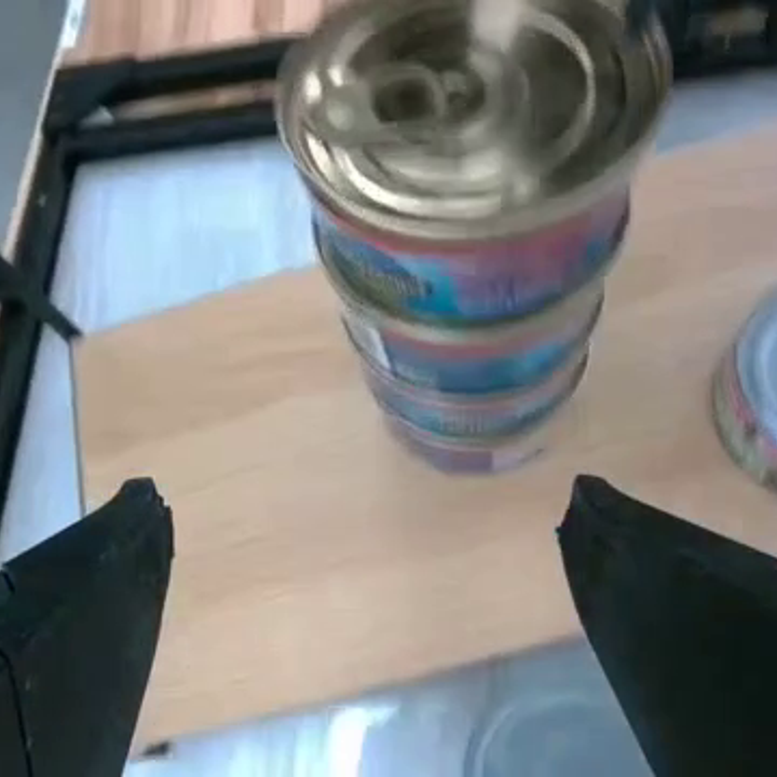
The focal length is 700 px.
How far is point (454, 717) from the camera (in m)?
0.292
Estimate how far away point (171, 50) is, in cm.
50.2
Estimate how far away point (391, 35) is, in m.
0.164
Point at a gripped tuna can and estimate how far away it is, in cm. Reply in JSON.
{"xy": [469, 108], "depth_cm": 15.3}
